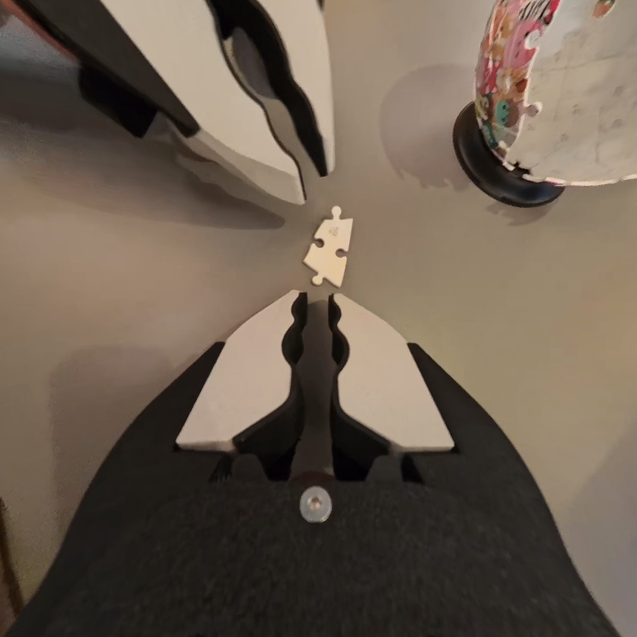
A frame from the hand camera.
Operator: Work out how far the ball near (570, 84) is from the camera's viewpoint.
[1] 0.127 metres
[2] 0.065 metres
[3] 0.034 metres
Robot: [1] 0.127 metres
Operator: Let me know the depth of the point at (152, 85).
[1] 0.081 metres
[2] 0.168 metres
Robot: [1] 0.081 metres
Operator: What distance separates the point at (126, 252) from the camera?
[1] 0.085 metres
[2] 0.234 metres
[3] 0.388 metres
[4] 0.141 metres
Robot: [4] 0.141 metres
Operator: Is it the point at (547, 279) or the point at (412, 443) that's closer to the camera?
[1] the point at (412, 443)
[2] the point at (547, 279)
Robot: [1] the point at (412, 443)
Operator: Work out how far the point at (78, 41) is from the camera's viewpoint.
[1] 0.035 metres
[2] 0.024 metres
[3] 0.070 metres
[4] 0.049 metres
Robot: [3] 0.070 metres
